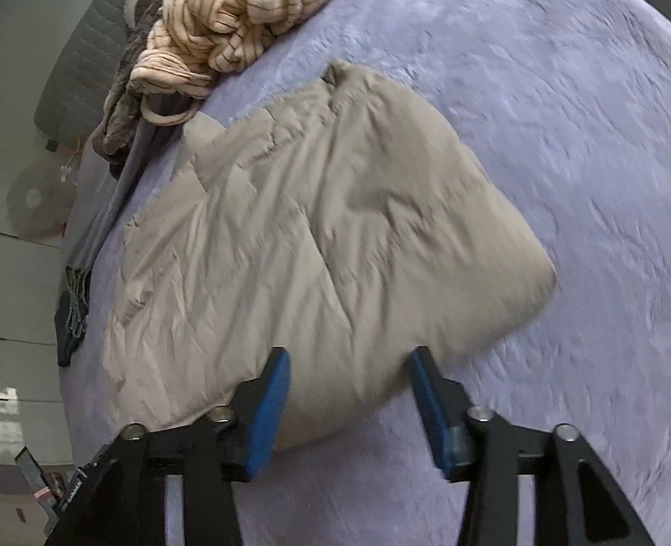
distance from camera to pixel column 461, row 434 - 6.9 centimetres.
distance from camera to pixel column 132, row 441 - 6.3 centimetres.
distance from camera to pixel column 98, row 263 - 64.5 centimetres.
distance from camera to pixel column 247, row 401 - 8.6 centimetres.
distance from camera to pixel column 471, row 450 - 6.4 centimetres.
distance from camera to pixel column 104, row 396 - 50.0 centimetres.
